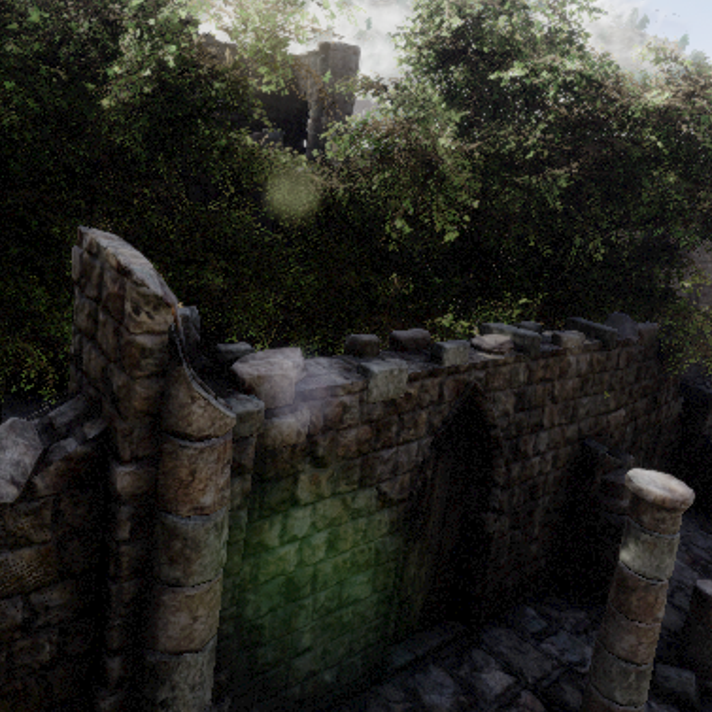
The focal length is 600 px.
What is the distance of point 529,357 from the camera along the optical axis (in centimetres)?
928

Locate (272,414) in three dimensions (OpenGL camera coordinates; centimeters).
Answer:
(-84, -55, -603)

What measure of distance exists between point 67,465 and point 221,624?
241cm

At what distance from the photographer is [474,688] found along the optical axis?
9278 mm

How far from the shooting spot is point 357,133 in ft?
33.4

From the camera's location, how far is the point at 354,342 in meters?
7.48

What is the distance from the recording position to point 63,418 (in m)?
4.97

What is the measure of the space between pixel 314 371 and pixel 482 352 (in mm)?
3038

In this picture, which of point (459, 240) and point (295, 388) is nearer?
point (295, 388)

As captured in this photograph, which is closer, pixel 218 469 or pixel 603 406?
pixel 218 469

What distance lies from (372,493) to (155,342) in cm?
394

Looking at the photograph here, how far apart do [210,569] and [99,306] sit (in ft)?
7.87

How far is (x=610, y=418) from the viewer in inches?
467

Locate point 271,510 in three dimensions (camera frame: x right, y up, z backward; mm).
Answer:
(-911, -1570, -6476)

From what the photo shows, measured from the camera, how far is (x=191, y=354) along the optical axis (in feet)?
19.5

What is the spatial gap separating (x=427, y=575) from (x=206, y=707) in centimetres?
436

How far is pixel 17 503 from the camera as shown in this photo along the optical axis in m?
4.49

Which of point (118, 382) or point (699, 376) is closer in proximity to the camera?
point (118, 382)

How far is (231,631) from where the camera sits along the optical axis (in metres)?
6.23

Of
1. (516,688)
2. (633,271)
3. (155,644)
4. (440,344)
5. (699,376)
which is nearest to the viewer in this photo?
(155,644)

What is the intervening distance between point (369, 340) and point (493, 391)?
231 centimetres

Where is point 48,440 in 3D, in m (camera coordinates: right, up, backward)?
(-2.50, -0.68, -4.79)

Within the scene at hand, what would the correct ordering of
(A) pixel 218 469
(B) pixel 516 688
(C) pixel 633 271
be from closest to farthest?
(A) pixel 218 469
(B) pixel 516 688
(C) pixel 633 271
